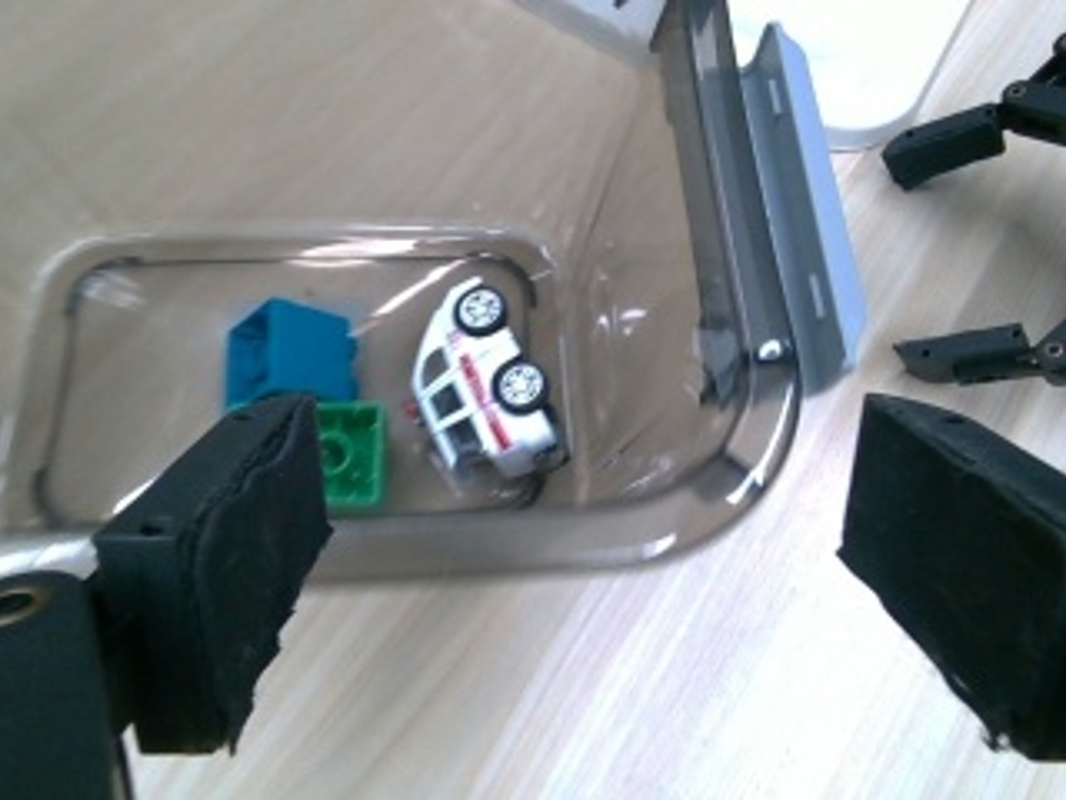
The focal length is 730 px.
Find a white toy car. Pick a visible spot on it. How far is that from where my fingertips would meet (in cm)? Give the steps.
Where the fingertips would meet: at (584, 448), depth ≈ 11.4 cm
White toy car: at (481, 388), depth ≈ 21.6 cm
Ahead = object depth - fingertip depth = 21.6 - 11.4 = 10.2 cm
Right of the fingertips ≈ -2.2 cm
Down from the fingertips ≈ -1.1 cm
Distance = sqrt(ahead^2 + right^2 + down^2) = sqrt(10.2^2 + (-2.2)^2 + (-1.1)^2) = 10.5 cm
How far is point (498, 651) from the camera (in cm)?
23.2
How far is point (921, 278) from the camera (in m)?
0.291
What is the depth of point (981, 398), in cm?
27.3
